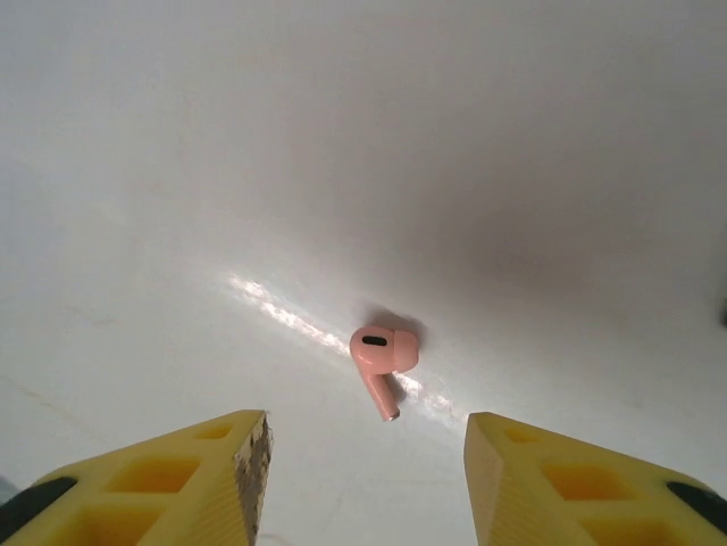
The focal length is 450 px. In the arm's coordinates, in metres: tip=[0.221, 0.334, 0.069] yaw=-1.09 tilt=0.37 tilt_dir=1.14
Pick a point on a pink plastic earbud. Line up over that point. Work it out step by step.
Pink plastic earbud: at (382, 352)
Where the gripper would land: (402, 354)
Error right in the picture ≈ -0.005 m
Error up in the picture ≈ 0.001 m
Picture right, in the arm's axes = (cos(yaw), sin(yaw)) = (cos(-1.09), sin(-1.09)) = (0.462, -0.887)
Picture up, in the arm's axes = (-sin(yaw), cos(yaw)) = (0.887, 0.462)
Move = error right × picture right + error up × picture up = -0.005 × (0.462, -0.887) + 0.001 × (0.887, 0.462) = (-0.001, 0.005) m
New position = tip + move = (0.221, 0.334) + (-0.001, 0.005) = (0.220, 0.339) m
Distance to move = √((-0.001)² + 0.005²) = 0.005 m
Lined up before moving (within 0.02 m)? 0.005 < 0.02, so yes
